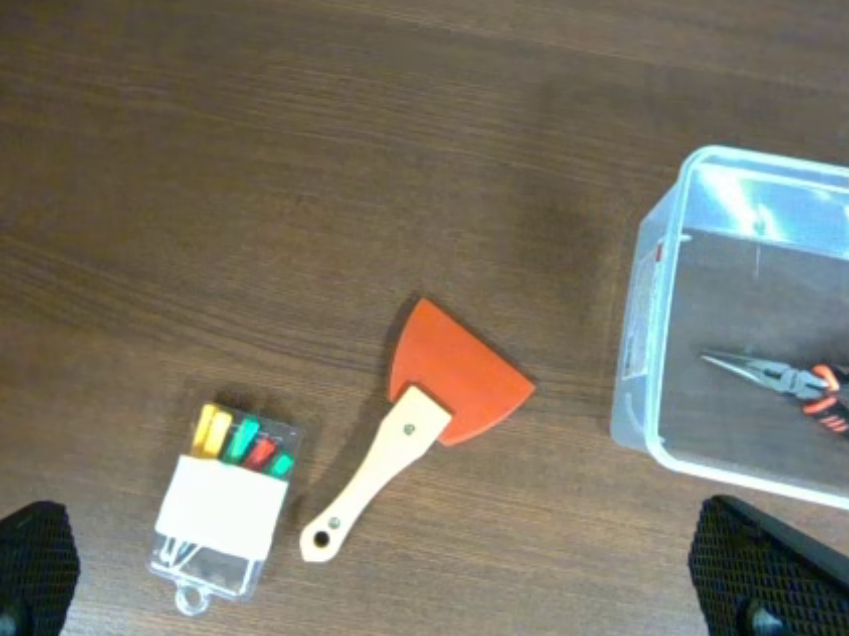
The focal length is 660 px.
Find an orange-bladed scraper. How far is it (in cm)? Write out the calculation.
Pixel: (455, 391)
Edge pixels: (306, 560), (480, 341)
Apparent size = √((480 - 306)² + (560 - 341)²) = 280 px
Physical size ≈ 18.0 cm
Depth = focal length · physical size / apparent size = 660 · 18.0 / 280 = 42.4 cm
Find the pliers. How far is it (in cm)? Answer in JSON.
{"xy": [817, 383], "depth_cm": 43.1}
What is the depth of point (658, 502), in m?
0.43
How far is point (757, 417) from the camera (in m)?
0.44
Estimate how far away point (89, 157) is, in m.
0.48
